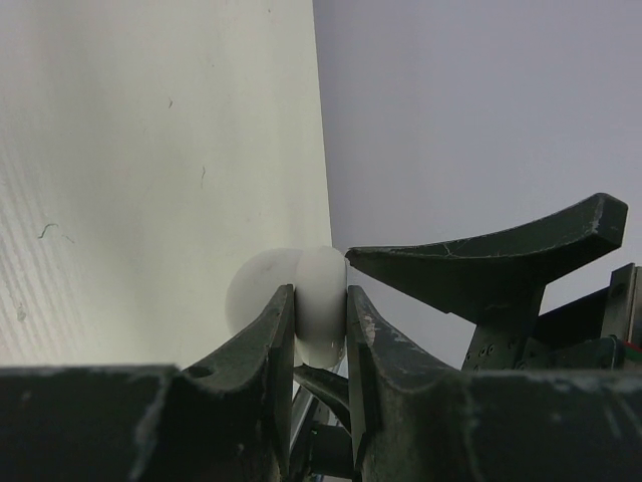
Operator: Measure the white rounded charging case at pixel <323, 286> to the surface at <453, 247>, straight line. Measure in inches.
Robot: 2.7in
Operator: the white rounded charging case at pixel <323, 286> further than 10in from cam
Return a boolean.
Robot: false
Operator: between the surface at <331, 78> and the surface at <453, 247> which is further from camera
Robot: the surface at <331, 78>
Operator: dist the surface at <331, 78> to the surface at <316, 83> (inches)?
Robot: 3.1in
